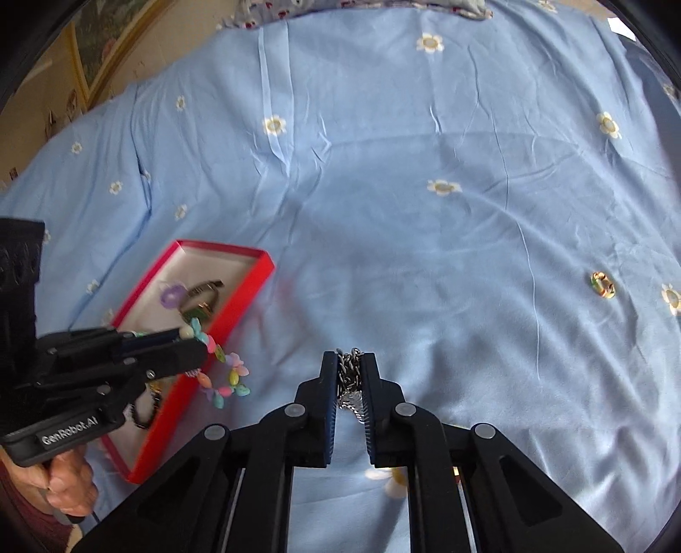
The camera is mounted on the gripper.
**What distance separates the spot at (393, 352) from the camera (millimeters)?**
188mm

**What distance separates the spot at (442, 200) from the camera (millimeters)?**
282mm

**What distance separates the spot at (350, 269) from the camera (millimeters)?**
259mm

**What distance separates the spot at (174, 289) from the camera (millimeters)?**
291mm

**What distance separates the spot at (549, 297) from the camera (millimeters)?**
165mm

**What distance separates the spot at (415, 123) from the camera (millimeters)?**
340mm

